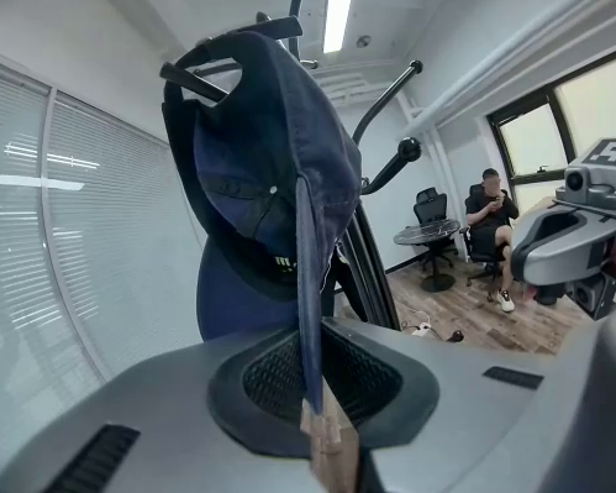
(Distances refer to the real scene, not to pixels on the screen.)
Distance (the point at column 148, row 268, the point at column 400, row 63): 3.83 metres
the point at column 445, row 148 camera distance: 2.17 metres
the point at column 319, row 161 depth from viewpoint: 0.10 metres
